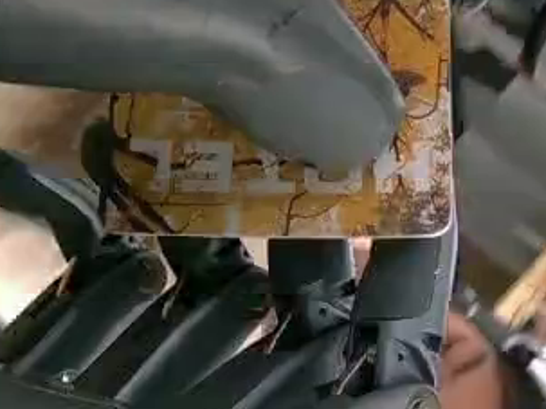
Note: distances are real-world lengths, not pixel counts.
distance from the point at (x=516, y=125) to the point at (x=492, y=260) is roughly 0.5 m
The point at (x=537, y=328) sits 2.8 m from the camera.
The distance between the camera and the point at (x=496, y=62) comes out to 2.8 m.
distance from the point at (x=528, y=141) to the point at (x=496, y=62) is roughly 0.3 m
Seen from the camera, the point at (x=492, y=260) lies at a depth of 2.6 m.
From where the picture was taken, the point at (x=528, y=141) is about 2.7 m away.
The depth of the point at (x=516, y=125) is 2.7 m.
